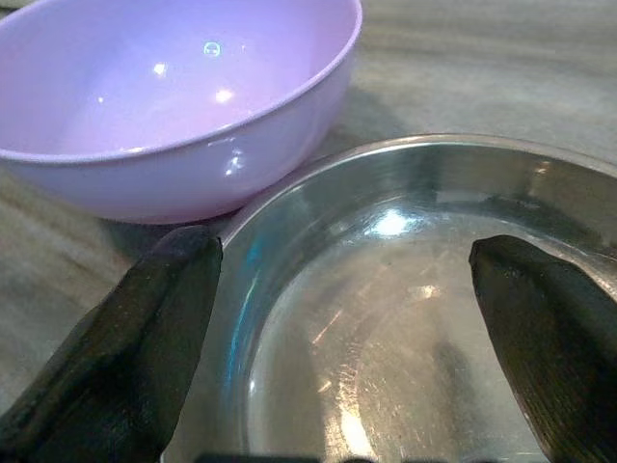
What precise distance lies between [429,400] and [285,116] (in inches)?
3.53

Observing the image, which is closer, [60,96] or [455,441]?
[455,441]

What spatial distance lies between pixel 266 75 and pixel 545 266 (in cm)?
16.6

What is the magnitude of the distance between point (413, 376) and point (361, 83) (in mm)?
148

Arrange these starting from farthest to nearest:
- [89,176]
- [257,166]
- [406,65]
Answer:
[406,65] → [257,166] → [89,176]

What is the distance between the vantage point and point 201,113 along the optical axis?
0.633 ft

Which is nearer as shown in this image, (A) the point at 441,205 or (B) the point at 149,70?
(A) the point at 441,205

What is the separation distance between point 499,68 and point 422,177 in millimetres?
108

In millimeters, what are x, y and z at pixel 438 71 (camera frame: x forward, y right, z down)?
(204, 69, -81)

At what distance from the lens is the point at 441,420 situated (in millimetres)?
104

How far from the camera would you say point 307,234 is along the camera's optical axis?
0.134m

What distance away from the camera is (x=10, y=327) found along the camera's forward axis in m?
0.133

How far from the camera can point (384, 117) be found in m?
0.184

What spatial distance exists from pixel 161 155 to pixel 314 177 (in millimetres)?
51

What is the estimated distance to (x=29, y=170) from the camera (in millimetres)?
100

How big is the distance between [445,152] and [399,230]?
0.103 feet

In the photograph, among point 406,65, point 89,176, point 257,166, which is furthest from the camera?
point 406,65

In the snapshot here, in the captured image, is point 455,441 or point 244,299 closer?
point 455,441

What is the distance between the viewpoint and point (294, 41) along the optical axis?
7.46 inches

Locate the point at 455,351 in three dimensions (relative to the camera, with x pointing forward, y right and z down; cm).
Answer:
(11.5, 4.4, 3.7)

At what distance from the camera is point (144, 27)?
7.65 inches

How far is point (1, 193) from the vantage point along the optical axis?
0.175 meters

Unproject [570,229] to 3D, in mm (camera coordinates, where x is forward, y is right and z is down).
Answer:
(130, 88, 1)
